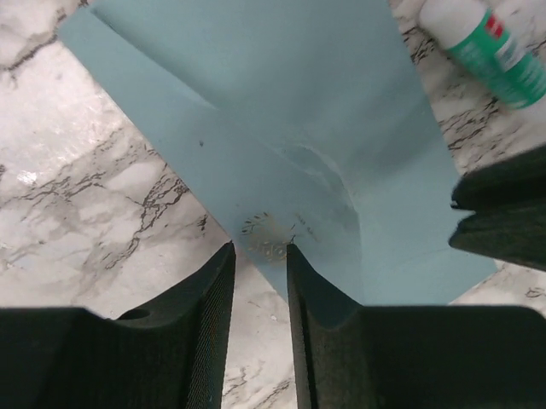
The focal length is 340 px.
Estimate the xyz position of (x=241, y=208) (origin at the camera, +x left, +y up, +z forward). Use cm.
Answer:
(1.6, 0.0, 15.4)

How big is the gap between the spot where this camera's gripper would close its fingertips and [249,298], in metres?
0.04

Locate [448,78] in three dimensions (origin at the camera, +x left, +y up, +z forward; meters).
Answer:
(-0.079, 0.059, 0.151)

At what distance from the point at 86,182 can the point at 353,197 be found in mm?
119

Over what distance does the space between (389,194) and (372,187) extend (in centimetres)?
1.0

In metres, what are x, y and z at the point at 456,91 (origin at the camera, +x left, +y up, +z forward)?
(-0.084, 0.055, 0.154)

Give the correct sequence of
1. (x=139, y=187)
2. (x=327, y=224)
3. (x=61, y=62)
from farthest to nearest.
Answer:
(x=327, y=224)
(x=139, y=187)
(x=61, y=62)

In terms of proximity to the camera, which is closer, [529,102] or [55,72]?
[55,72]

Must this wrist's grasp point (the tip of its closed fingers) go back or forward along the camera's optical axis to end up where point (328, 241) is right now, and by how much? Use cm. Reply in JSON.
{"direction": "forward", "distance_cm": 2.1}

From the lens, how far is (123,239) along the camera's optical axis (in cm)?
14.7

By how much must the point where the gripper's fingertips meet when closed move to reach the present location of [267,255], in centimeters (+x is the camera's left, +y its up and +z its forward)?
(-0.3, -0.4, 1.6)

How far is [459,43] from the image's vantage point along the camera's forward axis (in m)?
0.14

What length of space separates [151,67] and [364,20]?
8.7 cm

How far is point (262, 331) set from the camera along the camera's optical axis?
0.18 meters

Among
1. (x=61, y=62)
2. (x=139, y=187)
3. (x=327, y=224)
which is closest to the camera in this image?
(x=61, y=62)

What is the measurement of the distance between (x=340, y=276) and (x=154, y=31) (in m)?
0.14

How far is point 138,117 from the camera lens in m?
0.13

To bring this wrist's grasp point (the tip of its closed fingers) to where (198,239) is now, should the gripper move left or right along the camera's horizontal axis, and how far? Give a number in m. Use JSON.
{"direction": "left", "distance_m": 0.029}

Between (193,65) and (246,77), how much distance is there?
2.1cm

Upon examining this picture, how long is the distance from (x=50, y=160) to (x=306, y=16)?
0.378ft

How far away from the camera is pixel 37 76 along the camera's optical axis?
0.391 feet

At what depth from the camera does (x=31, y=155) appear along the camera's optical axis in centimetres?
12.8

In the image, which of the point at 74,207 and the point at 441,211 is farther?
the point at 441,211

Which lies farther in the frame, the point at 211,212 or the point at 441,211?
the point at 441,211

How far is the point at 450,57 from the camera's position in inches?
5.81

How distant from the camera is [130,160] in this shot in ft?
0.45

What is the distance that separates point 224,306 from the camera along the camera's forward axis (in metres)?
0.11
